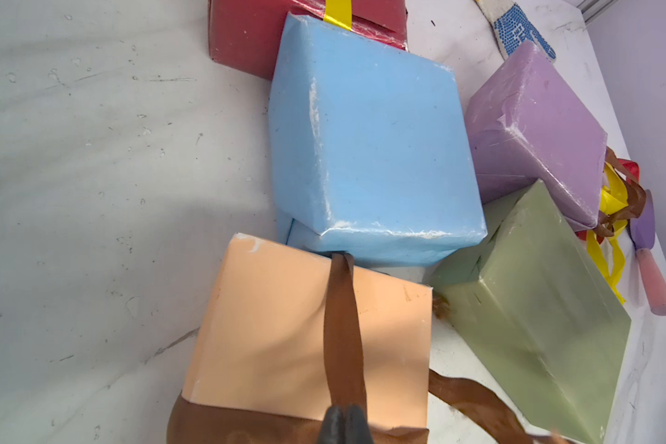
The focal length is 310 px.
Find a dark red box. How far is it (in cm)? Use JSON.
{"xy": [252, 2], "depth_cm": 19.3}
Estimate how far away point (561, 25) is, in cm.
55.8
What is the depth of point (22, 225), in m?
0.168
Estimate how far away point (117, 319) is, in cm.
17.8
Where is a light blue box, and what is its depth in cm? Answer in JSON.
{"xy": [375, 192], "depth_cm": 18.2}
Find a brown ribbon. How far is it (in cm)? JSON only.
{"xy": [209, 433], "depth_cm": 13.2}
